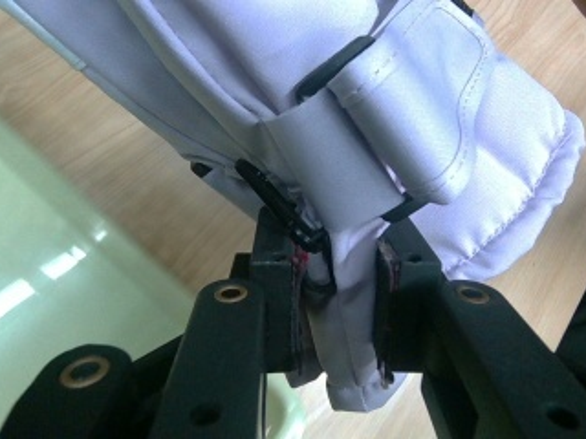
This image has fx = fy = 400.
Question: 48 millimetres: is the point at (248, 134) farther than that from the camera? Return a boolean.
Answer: true

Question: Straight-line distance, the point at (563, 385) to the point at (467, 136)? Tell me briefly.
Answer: Roughly 46 millimetres in a straight line.

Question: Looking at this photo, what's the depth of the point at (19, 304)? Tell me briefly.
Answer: 228 millimetres.

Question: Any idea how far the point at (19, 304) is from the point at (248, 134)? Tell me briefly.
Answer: Around 221 millimetres, point to point.

